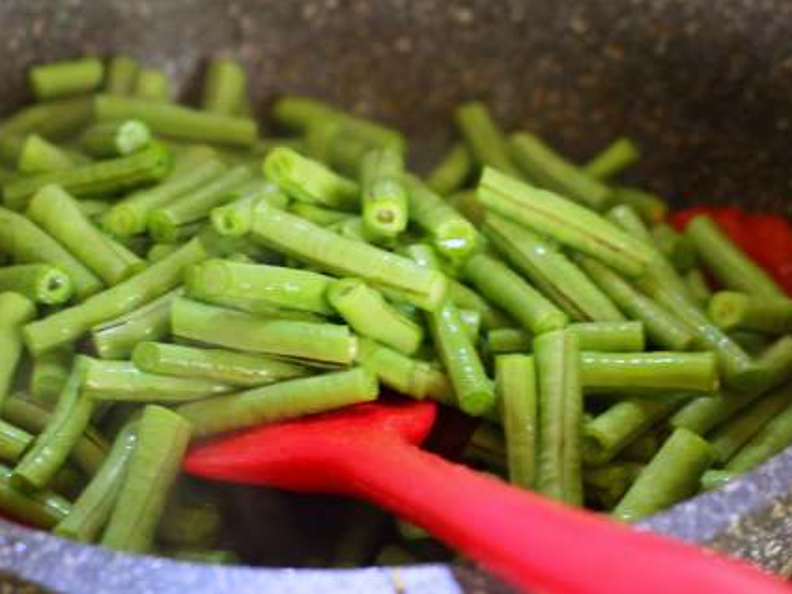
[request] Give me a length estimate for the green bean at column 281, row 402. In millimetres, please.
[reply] 44 mm, roughly.
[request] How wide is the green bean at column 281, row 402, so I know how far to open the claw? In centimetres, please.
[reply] 0.7 cm or so.
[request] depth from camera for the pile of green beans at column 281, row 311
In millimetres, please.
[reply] It's 538 mm away.
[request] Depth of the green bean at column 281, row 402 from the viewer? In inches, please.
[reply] The camera is 20.9 in from the green bean at column 281, row 402.
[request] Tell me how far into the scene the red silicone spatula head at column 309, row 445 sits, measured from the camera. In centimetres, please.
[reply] Estimated at 52.6 cm.
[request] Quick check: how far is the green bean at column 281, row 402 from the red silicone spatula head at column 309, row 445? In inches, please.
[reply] About 0.4 in apart.
